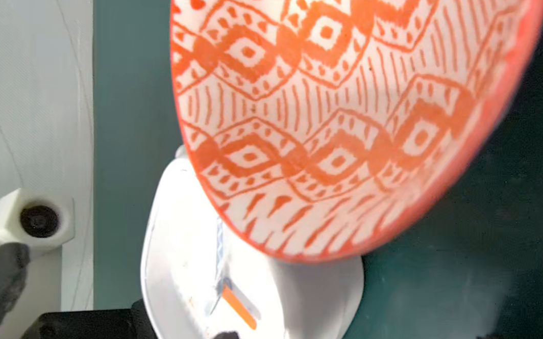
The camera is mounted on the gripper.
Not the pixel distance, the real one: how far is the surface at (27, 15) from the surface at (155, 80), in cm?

The distance separating the surface at (27, 15) and the surface at (155, 80) is roughly 23 cm.

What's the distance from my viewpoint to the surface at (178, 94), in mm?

The surface at (178, 94) has a depth from the camera of 131 mm.

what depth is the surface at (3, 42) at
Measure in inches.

From where the picture was taken, the surface at (3, 42) is about 17 in away.

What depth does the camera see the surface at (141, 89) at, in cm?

Measured from the camera, the surface at (141, 89) is 33 cm away.

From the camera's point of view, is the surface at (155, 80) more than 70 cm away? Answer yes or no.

No

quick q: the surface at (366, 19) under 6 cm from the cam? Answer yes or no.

No

